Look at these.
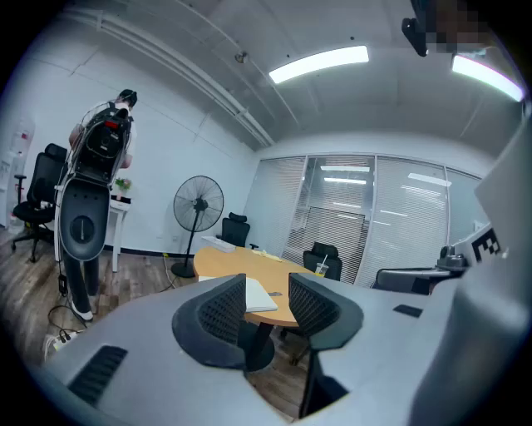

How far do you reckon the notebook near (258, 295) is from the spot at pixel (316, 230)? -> 1.44 m
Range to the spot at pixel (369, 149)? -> 1.42 m
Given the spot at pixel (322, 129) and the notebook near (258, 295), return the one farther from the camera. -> the spot at pixel (322, 129)
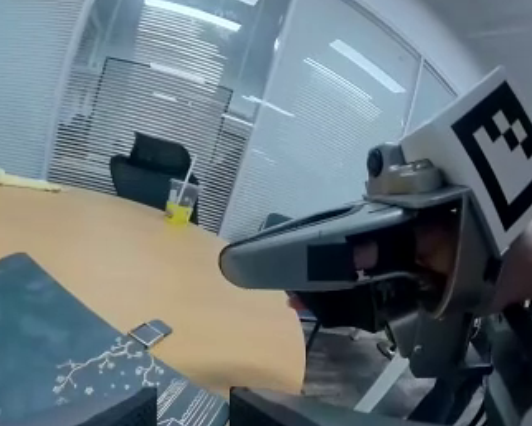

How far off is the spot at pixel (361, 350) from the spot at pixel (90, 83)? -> 2.61 m
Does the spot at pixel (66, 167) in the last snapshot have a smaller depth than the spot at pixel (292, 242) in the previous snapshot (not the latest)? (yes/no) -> yes
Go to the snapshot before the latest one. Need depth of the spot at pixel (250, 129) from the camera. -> 2.20 m
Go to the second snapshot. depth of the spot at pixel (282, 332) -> 0.30 m
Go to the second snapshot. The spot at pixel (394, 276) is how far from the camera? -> 0.13 m
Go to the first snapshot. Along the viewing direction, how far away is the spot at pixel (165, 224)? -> 1.66 m
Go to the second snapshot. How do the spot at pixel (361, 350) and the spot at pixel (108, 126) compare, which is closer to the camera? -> the spot at pixel (108, 126)
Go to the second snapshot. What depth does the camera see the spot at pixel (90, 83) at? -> 1.08 m
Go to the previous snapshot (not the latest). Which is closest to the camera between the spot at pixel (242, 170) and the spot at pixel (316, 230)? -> the spot at pixel (316, 230)
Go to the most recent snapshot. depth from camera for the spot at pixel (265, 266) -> 0.14 m
